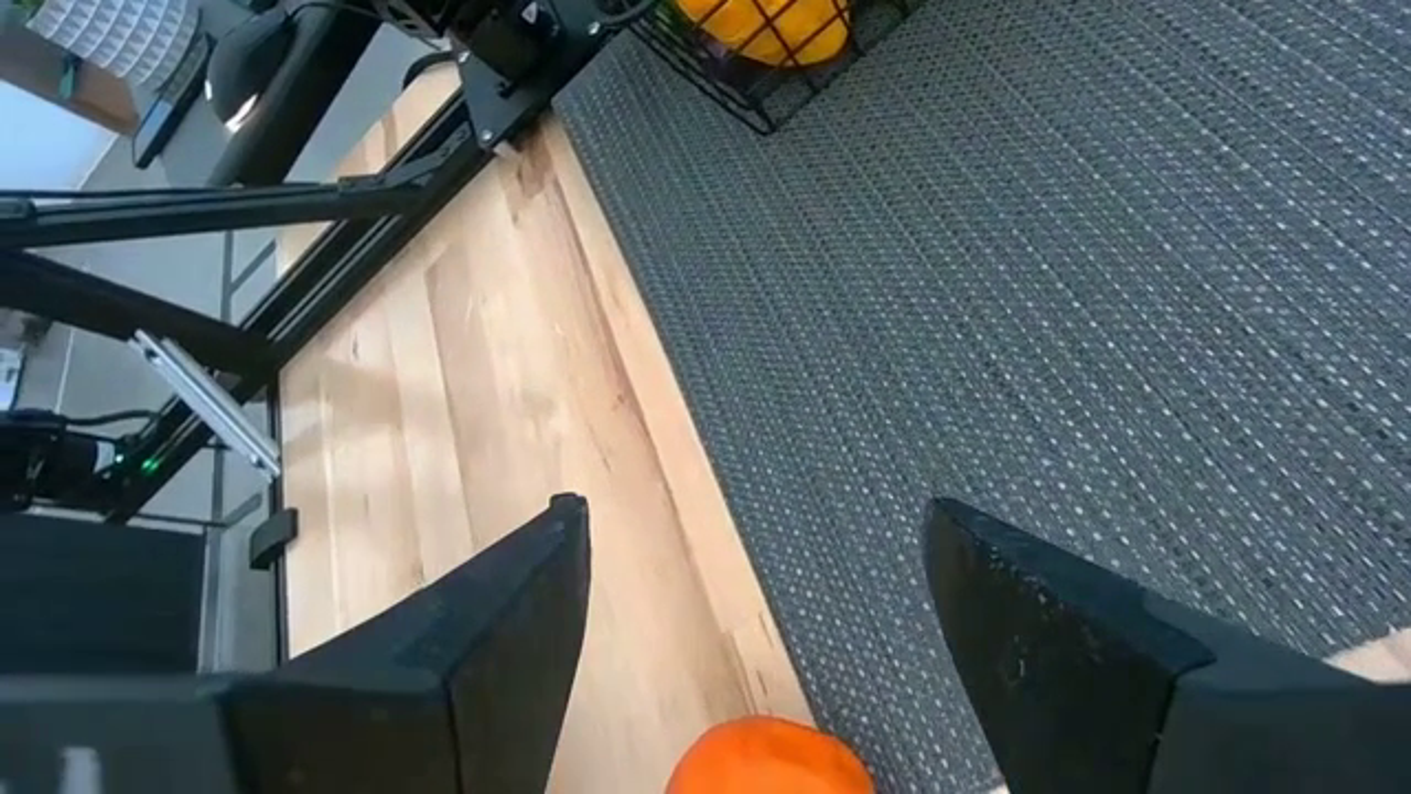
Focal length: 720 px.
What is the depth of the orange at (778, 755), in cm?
24.6
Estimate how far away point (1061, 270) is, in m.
0.282
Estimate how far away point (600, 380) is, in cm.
40.6
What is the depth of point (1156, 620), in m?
0.067
